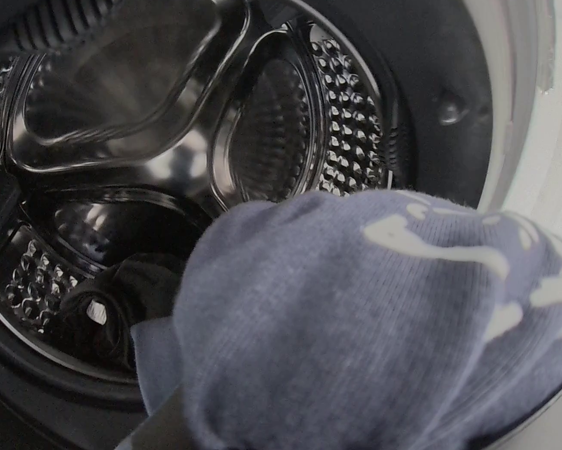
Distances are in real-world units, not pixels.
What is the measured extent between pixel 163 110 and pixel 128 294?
0.702 ft

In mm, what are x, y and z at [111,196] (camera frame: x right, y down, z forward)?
(-229, -32, 256)

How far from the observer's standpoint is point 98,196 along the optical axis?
250mm

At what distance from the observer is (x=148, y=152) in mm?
244

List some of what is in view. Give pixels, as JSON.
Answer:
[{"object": "steel drum", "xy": [146, 87]}, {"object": "garment", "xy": [379, 329]}]

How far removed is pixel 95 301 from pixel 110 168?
164 millimetres

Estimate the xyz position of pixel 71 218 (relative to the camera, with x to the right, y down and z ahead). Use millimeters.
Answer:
(-299, 1, 247)

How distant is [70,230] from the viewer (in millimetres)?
254

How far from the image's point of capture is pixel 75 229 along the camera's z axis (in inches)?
10.18

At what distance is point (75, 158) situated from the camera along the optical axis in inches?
8.29

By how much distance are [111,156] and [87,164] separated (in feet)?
0.119

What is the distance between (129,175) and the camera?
0.251 meters

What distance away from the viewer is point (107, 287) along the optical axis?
19.4cm

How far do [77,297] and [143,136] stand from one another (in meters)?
0.197

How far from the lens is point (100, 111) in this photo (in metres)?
0.199
